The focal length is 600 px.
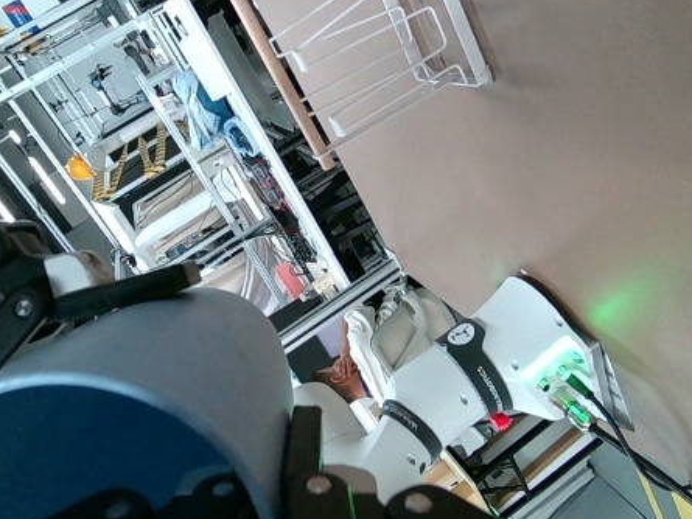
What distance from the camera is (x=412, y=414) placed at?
74.6cm

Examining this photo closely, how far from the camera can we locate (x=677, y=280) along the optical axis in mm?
538

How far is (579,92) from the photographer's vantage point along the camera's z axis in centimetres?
49.8

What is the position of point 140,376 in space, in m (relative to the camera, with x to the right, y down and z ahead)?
(-0.039, 0.022, 0.115)

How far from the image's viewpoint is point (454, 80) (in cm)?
65.2

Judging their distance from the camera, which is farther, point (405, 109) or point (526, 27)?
point (405, 109)

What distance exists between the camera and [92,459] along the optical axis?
16.9 centimetres

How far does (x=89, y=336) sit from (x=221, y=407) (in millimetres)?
36

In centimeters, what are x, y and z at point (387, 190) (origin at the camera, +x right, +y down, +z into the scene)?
(8.4, -14.1, 121.5)

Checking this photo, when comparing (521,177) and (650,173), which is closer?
(650,173)

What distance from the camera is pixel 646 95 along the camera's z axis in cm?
43.4

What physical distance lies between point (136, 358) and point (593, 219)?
55.9 cm

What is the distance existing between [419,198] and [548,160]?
18.21 inches

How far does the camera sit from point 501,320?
0.80m

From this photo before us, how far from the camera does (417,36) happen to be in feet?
2.21

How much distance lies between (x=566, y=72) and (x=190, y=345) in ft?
1.50

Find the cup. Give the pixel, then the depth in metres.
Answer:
(106, 420), 0.172 metres

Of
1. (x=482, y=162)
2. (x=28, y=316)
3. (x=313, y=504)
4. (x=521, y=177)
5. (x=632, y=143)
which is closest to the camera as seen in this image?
(x=313, y=504)
